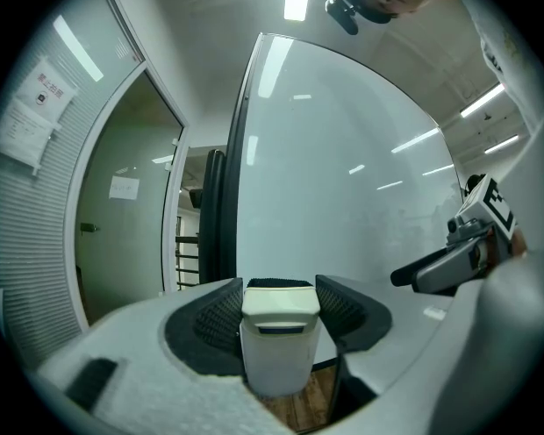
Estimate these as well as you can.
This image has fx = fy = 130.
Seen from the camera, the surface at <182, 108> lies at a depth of 1082 millimetres.
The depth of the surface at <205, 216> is 132 millimetres.
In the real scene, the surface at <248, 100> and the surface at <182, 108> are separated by 1718 millimetres, point to point.
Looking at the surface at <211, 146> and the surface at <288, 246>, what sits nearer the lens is the surface at <288, 246>.
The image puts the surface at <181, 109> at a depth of 1072 millimetres.
